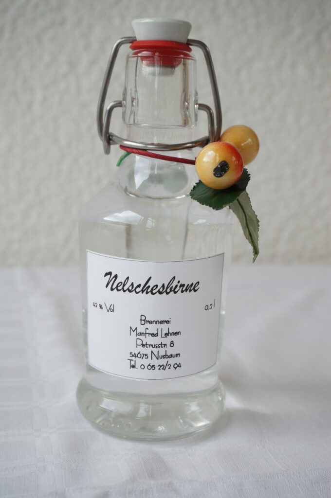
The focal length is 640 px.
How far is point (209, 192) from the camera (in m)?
0.235
